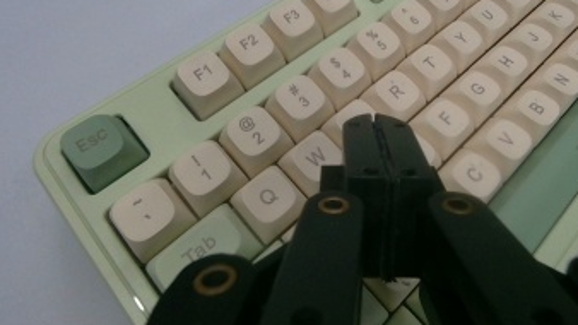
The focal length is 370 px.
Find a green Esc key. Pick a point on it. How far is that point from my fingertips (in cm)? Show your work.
Where the fingertips would meet: pixel (365, 149), depth ≈ 11.4 cm
Green Esc key: pixel (101, 147), depth ≈ 10.8 cm
Ahead = object depth - fingertip depth = 10.8 - 11.4 = -0.6 cm
Right of the fingertips ≈ -7.7 cm
Down from the fingertips ≈ -0.1 cm
Total distance = sqrt(ahead^2 + right^2 + down^2) = sqrt((-0.6)^2 + (-7.7)^2 + (-0.1)^2) = 7.7 cm
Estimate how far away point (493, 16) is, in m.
0.152
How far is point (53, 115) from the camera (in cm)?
15.6
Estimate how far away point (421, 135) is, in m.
0.124
